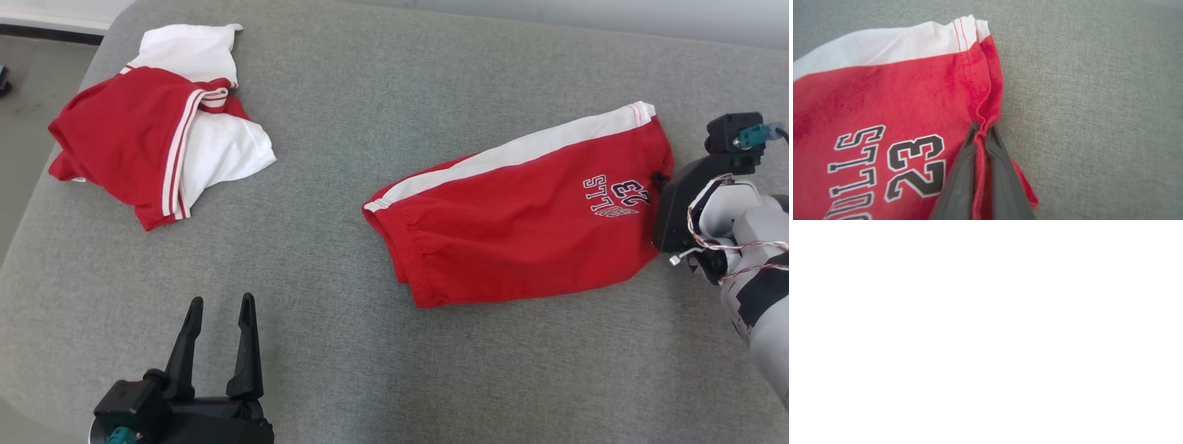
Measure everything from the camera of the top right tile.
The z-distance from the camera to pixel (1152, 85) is 96mm.
